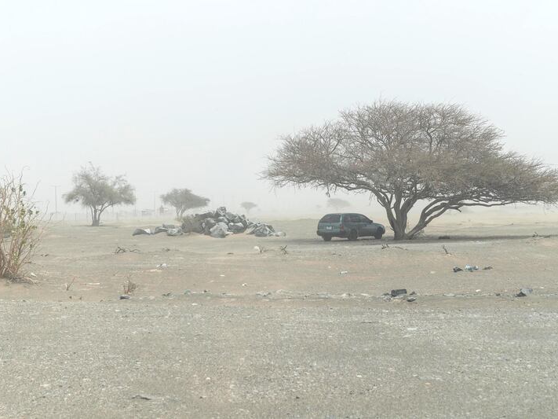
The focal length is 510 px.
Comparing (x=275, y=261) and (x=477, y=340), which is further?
(x=275, y=261)

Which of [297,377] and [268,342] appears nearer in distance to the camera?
[297,377]

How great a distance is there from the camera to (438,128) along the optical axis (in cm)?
3099

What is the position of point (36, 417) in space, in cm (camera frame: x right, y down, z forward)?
(-202, 173, 425)

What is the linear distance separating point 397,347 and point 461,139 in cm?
2666

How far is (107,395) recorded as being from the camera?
15.5 ft

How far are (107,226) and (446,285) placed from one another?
63.8 m

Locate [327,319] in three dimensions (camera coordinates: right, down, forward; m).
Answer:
(0.80, 1.80, 8.30)

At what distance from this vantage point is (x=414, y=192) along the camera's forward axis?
30.8m

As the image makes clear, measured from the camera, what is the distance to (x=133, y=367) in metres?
5.55

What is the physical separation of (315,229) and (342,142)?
68.9 feet

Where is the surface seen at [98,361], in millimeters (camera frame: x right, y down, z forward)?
(-2050, 1720, 5774)

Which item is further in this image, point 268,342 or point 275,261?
point 275,261

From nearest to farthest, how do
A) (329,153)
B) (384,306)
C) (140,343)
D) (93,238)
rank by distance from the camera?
1. (140,343)
2. (384,306)
3. (329,153)
4. (93,238)

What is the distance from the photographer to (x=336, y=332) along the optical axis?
7298 millimetres

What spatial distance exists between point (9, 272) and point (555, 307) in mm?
11996

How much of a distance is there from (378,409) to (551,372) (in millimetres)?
2207

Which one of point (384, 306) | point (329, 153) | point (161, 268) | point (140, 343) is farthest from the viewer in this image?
point (329, 153)

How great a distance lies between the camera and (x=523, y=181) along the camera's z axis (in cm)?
2860

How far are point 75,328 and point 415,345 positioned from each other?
4.84 m

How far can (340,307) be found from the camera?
9.64 meters

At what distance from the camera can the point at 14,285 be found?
12.1m

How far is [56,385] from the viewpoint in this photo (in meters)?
4.98
